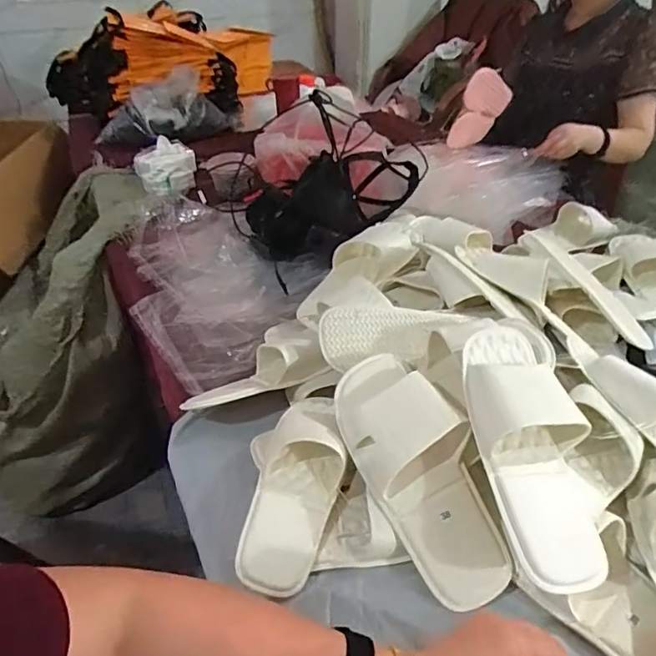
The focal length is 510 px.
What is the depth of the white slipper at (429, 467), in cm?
54.0
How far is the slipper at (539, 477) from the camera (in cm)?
51.5
